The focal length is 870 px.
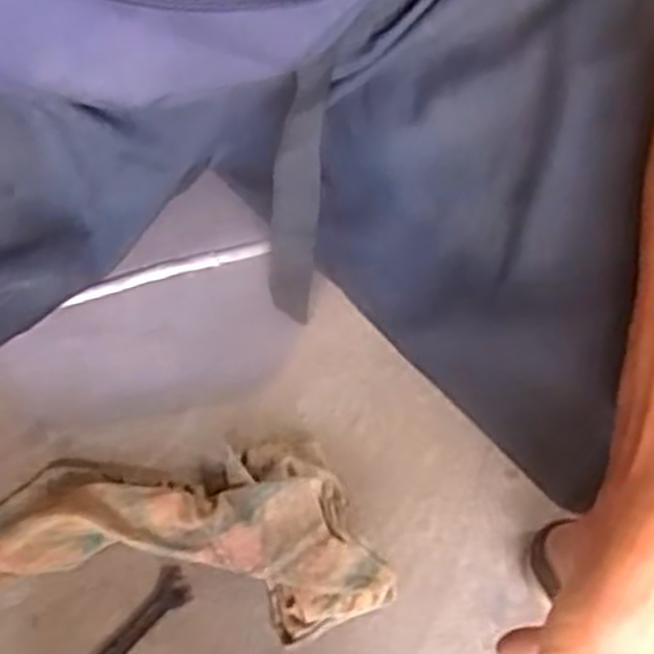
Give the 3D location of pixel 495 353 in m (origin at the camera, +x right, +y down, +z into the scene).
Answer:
(0.081, 0.013, 0.439)

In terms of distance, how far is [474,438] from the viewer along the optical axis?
80.8cm

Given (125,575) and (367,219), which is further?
(125,575)

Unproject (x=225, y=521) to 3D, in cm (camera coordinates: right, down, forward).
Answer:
(-8.3, 15.8, 70.7)

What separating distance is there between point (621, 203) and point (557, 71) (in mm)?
62

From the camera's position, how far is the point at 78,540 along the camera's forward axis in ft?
2.360

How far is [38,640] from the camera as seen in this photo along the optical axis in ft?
2.318

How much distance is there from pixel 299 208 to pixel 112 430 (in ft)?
1.325

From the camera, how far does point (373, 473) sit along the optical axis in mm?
798

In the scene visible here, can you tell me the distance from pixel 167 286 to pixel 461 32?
0.214m

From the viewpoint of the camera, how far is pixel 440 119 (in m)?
0.413

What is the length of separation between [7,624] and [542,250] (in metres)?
0.553

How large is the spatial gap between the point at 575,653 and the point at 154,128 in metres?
0.279

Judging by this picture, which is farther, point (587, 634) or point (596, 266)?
point (596, 266)

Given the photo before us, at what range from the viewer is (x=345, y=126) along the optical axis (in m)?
0.436

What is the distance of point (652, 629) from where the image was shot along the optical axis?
0.314 meters

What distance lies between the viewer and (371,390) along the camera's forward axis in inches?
32.09

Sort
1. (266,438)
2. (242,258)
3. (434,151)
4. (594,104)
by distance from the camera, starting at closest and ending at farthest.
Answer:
(594,104) < (434,151) < (242,258) < (266,438)

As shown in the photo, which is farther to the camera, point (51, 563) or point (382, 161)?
point (51, 563)

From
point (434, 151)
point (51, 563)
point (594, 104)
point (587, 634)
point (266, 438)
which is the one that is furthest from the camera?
point (266, 438)

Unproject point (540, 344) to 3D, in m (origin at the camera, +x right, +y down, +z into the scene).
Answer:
(0.099, 0.008, 0.423)

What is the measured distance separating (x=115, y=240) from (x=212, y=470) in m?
0.375

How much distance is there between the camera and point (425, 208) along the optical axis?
1.426 feet
